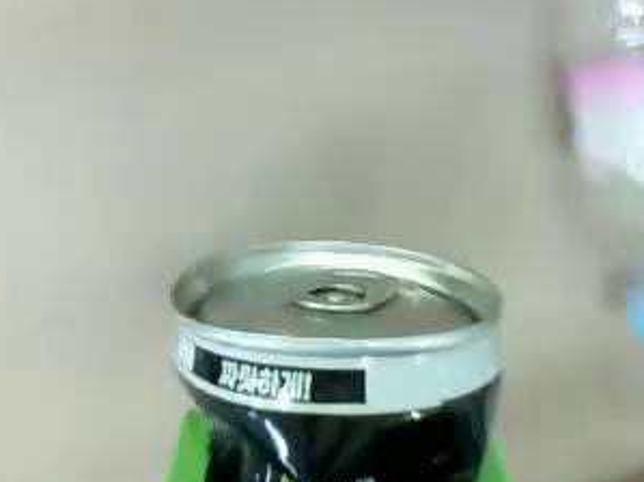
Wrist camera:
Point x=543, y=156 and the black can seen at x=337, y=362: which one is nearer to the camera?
black can seen at x=337, y=362
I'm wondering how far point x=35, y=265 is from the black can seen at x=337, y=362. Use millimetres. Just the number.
183
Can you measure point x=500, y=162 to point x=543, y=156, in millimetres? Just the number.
16
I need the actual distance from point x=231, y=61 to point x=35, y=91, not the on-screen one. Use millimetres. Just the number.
70
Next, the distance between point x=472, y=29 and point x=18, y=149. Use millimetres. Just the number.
164
